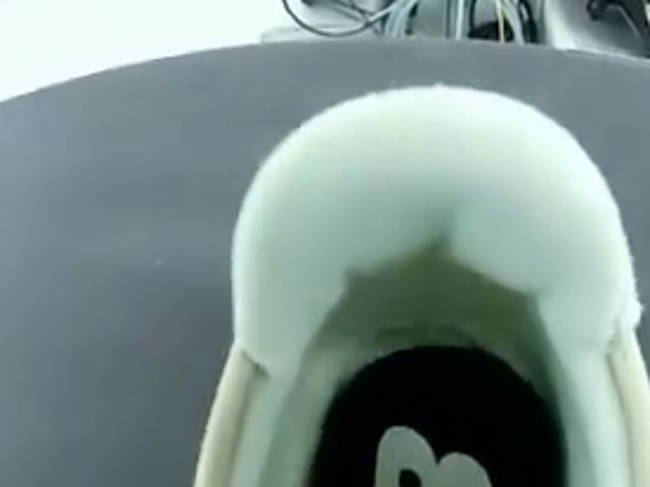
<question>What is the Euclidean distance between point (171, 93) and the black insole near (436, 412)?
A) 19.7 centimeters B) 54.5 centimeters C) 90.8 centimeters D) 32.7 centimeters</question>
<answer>A) 19.7 centimeters</answer>
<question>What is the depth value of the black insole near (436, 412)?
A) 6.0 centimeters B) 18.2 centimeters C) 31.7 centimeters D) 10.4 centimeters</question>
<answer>D) 10.4 centimeters</answer>
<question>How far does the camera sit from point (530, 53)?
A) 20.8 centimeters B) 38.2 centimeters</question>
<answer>A) 20.8 centimeters</answer>
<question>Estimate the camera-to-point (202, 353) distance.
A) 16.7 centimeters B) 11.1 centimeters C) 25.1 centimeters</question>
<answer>A) 16.7 centimeters</answer>
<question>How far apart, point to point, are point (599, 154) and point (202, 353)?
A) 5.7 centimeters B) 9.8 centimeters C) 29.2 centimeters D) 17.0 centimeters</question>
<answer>D) 17.0 centimeters</answer>
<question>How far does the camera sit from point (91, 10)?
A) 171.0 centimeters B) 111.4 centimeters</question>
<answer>A) 171.0 centimeters</answer>
